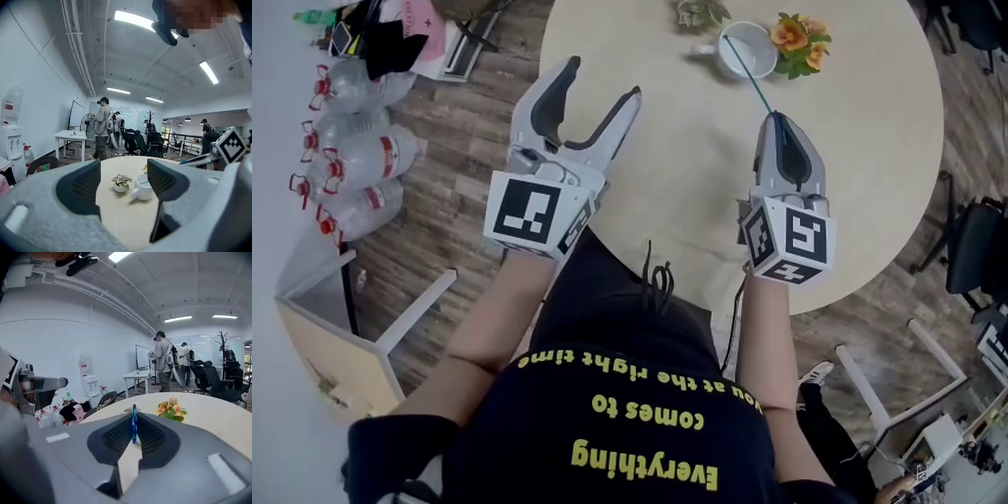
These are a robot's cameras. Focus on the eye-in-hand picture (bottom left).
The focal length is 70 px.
Operator: Determine whether point (198,339) or point (200,406) is closer to the camera.
A. point (198,339)
B. point (200,406)
Robot: B
Operator: Determine whether point (155,409) or point (158,317) is closer to the camera.
A. point (158,317)
B. point (155,409)
Robot: B
Operator: Determine whether point (175,342) or point (159,338) is closer to the camera.
A. point (175,342)
B. point (159,338)
Robot: B
